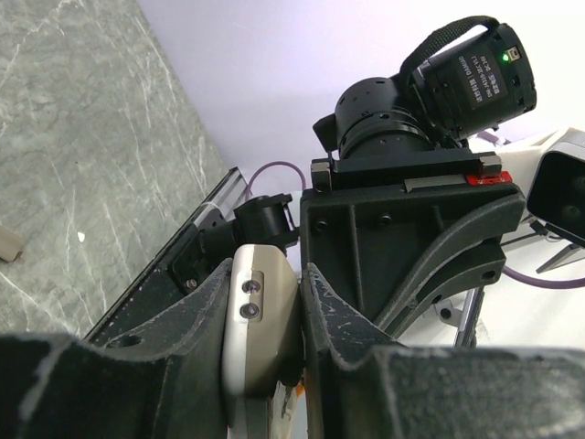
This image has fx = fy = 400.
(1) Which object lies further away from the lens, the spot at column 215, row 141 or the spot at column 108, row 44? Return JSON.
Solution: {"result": "spot at column 215, row 141"}
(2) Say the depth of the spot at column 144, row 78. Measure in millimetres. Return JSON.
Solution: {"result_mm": 615}
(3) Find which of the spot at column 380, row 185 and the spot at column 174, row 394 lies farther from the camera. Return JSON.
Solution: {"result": "spot at column 380, row 185"}
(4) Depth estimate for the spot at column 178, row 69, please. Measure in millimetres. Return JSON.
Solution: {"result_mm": 756}
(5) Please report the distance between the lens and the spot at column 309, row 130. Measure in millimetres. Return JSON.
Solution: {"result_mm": 778}
